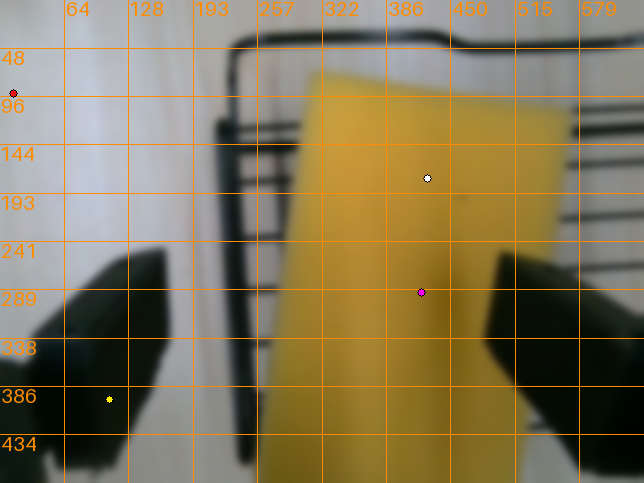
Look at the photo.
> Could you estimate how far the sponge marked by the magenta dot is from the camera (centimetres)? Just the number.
11.5
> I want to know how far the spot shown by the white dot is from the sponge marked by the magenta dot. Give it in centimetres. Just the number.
2.9
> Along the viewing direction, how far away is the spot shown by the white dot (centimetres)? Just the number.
11.4
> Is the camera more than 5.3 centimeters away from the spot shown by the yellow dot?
yes
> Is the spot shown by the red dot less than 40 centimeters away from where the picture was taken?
yes
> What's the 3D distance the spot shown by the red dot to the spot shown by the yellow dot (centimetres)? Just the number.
15.6
